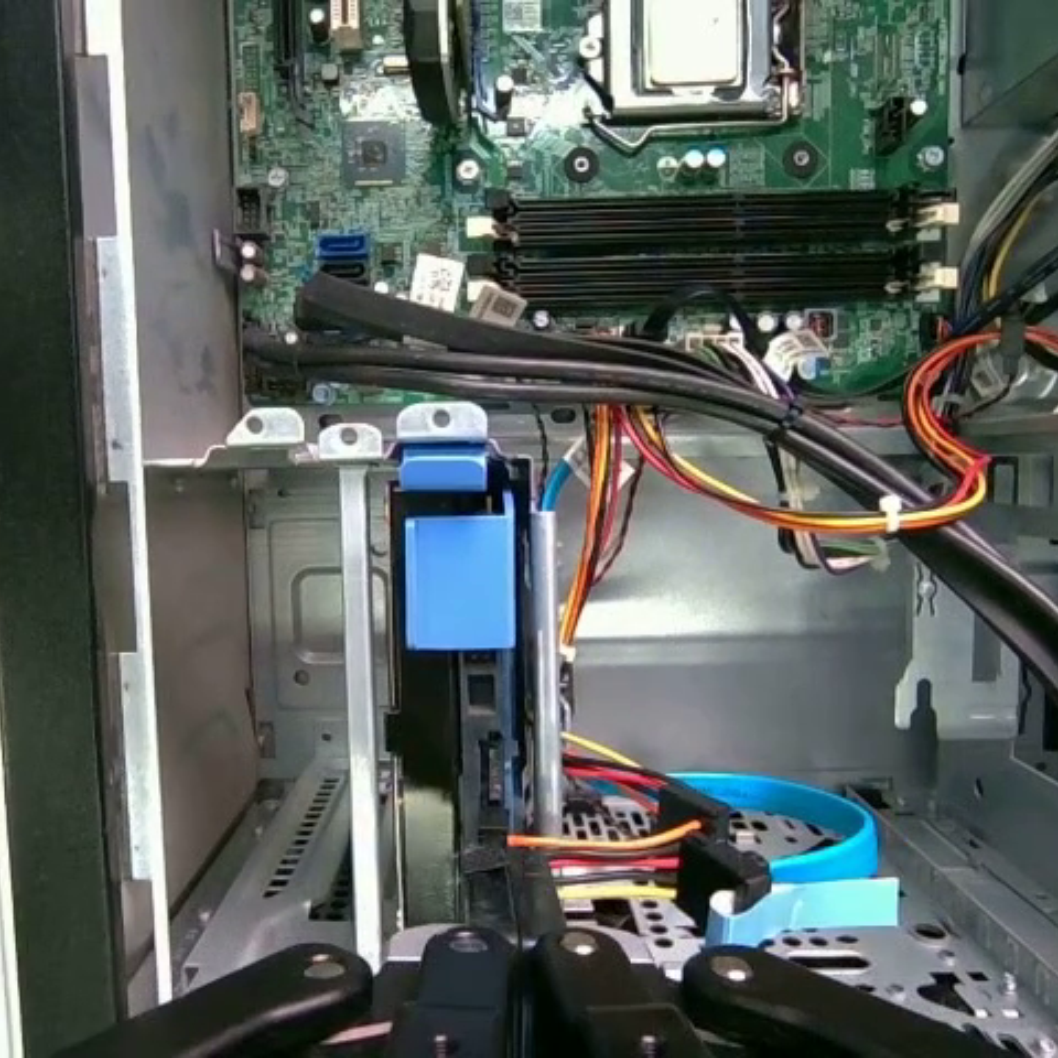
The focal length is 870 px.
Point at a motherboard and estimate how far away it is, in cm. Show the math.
Pixel: (589, 159)
Opposite edges: (239, 195), (946, 195)
Size in the image = 946 - 239 = 707 px
True size ~ 23.7 cm
Depth = focal length * true size / size in the image = 870 * 23.7 / 707 = 29.2 cm
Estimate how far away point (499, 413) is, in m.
0.31
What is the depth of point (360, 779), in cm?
17.7
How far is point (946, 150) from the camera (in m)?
0.30
